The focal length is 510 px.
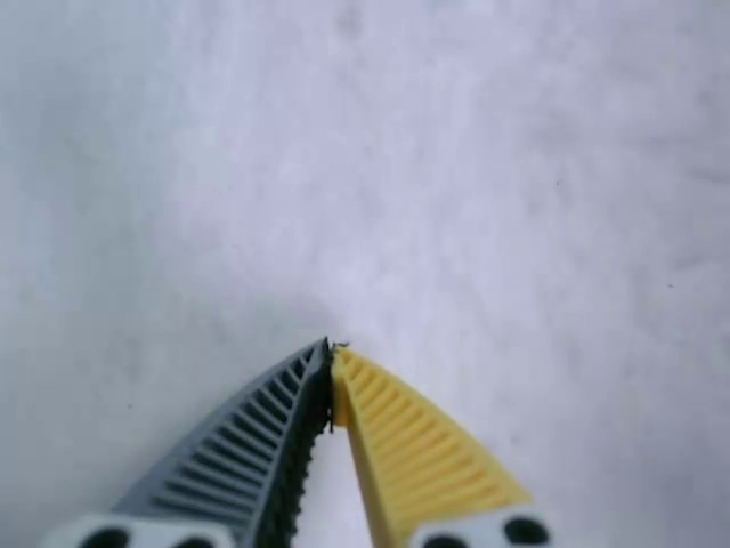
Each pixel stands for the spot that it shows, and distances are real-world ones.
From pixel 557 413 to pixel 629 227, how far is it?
54mm

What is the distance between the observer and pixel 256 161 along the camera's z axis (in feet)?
0.489

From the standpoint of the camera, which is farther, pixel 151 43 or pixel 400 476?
pixel 151 43

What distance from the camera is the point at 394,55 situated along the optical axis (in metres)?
0.151

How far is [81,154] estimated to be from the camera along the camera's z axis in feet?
0.497

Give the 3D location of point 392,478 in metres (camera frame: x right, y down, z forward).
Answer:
(0.004, 0.035, 0.088)

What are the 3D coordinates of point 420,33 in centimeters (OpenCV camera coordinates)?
(1.6, -7.1, 15.2)

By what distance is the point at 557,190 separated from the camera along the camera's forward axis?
0.144m

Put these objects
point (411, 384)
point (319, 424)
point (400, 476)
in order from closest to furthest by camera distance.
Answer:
point (400, 476) < point (319, 424) < point (411, 384)

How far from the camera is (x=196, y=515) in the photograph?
0.258 feet

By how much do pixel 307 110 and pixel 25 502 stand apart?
13.3 centimetres

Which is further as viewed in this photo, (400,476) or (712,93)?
(712,93)

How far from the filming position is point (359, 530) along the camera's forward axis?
132 millimetres

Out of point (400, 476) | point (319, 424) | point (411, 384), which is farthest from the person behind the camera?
point (411, 384)

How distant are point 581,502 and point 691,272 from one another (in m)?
0.068

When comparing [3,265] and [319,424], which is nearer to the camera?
[319,424]

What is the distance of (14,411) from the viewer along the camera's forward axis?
14.2 centimetres

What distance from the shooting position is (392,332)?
0.462 ft

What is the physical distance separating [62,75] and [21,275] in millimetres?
61

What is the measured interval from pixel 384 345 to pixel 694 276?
3.35 inches

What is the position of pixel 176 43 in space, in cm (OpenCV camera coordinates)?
(-5.7, -6.9, 15.5)

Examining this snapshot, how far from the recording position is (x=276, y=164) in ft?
0.488
